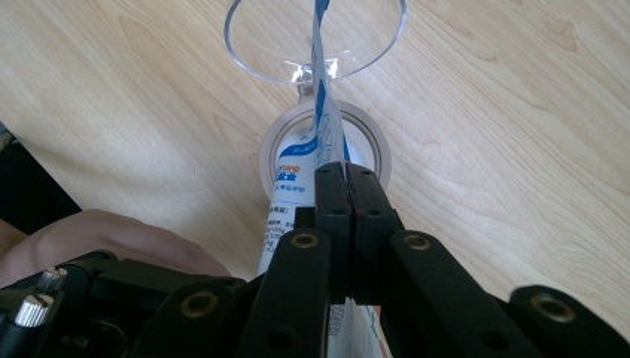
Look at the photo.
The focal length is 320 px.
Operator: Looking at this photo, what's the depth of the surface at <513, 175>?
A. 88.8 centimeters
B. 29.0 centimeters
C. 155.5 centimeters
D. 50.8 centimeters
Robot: B. 29.0 centimeters
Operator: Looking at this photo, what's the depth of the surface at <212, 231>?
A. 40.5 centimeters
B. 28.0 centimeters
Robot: B. 28.0 centimeters
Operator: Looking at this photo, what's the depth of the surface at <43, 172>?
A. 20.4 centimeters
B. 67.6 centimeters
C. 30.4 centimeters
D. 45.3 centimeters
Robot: C. 30.4 centimeters
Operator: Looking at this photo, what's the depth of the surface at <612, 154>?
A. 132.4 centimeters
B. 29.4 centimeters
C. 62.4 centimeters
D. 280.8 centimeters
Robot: B. 29.4 centimeters
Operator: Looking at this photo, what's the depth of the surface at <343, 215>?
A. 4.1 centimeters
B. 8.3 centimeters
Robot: B. 8.3 centimeters
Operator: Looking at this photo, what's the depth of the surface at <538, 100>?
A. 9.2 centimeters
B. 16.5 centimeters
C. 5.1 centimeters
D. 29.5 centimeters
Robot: D. 29.5 centimeters
